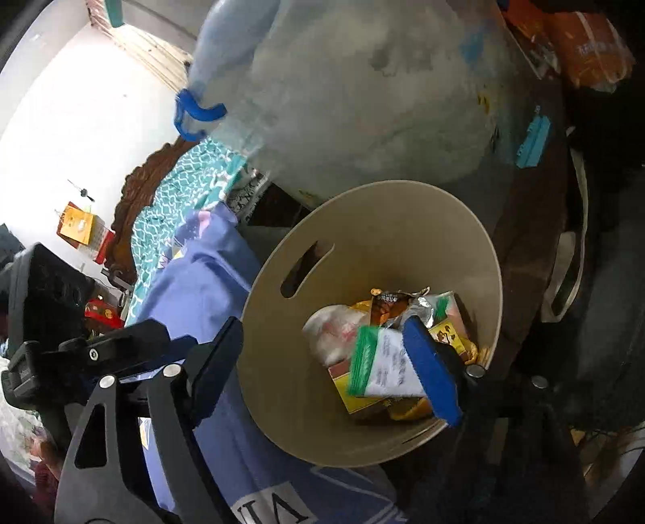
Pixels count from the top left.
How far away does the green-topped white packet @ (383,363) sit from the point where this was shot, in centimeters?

19.0 cm.

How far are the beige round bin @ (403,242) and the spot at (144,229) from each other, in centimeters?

215.8 cm.

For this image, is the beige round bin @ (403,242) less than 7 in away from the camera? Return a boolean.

False

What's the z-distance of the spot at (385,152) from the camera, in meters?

0.185 m.

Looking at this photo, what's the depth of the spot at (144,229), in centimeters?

169.3 cm.

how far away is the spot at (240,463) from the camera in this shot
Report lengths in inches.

4.5 in.

